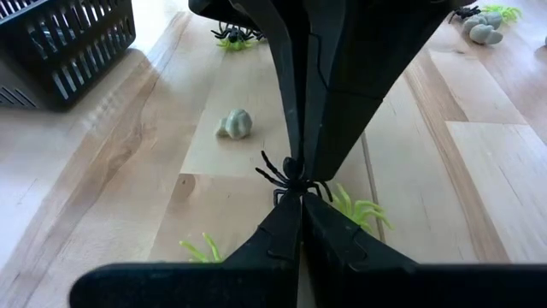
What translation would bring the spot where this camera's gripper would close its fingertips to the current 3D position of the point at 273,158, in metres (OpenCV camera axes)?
(-0.011, -0.018, 0.021)

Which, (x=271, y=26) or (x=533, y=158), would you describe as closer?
(x=271, y=26)

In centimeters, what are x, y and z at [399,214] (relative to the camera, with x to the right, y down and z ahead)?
(5.0, 2.3, 11.1)

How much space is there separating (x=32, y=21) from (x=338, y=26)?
13.2 cm

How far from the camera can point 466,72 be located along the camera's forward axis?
176mm

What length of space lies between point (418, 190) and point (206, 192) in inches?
3.59

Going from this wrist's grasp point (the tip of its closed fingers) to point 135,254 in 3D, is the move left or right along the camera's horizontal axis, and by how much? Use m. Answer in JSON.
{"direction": "left", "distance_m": 0.062}

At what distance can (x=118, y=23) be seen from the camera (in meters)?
0.176

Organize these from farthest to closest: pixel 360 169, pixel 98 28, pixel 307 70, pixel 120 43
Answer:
pixel 120 43, pixel 98 28, pixel 360 169, pixel 307 70

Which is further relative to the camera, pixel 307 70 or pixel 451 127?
pixel 451 127

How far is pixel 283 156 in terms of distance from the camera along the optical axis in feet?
0.433

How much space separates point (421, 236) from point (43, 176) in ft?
0.540

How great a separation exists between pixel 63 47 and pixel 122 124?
0.047 meters

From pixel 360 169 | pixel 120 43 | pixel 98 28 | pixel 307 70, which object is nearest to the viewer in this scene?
pixel 307 70

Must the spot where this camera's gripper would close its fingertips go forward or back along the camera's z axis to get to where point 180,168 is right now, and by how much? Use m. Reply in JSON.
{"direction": "forward", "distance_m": 0.018}

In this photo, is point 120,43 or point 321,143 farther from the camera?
point 120,43

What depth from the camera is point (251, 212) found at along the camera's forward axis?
0.369ft

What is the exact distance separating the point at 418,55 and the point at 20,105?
9.71 inches

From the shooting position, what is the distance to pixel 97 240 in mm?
105

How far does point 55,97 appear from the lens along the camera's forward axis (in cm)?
14.5

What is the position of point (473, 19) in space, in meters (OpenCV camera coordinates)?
(0.147, -0.102, 0.204)

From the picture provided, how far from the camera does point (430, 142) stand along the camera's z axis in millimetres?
137

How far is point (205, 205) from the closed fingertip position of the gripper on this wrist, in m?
0.040

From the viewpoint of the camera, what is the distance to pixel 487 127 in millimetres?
143

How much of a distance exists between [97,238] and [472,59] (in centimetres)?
23.8

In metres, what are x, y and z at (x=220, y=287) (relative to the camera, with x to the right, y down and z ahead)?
(-0.007, 0.017, 0.035)

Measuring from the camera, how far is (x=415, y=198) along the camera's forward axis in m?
0.116
